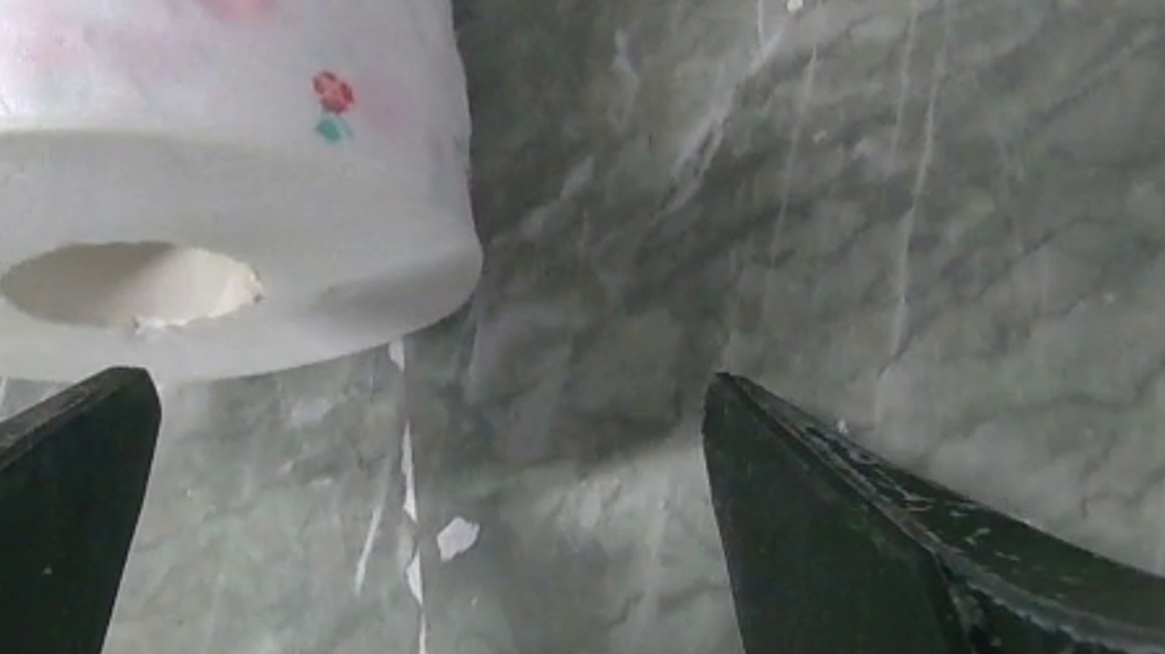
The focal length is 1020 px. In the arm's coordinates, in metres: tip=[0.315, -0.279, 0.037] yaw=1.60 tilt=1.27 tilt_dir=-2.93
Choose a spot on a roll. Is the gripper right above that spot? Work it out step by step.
Roll: pixel (113, 100)
Going straight down, the gripper lands at: (552, 435)
Gap right in the image ≈ -0.009 m
Gap up in the image ≈ 0.023 m
Image right, in the arm's axes = (cos(yaw), sin(yaw)) = (cos(1.60), sin(1.60)) = (-0.029, 1.000)
Image up, in the arm's axes = (-sin(yaw), cos(yaw)) = (-1.000, -0.029)
Move = gap right · image right + gap up · image up = -0.009 · (-0.029, 1.000) + 0.023 · (-1.000, -0.029) = (-0.023, -0.010) m
Target = tip + move = (0.315, -0.279) + (-0.023, -0.010) = (0.292, -0.289) m
Distance to move = √((-0.023)² + (-0.010)²) = 0.025 m
Lined up (within 0.02 m)? 0.025 ≥ 0.02, so no
